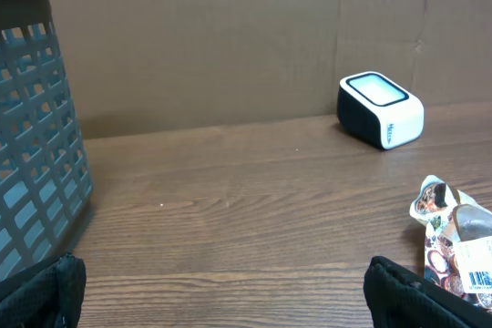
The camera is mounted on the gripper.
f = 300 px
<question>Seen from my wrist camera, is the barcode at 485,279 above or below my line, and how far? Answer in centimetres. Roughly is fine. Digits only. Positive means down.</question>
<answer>11</answer>
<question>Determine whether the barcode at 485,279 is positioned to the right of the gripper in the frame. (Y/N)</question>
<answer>Y</answer>
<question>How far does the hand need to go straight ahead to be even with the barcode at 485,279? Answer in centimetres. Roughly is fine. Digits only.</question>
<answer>9</answer>
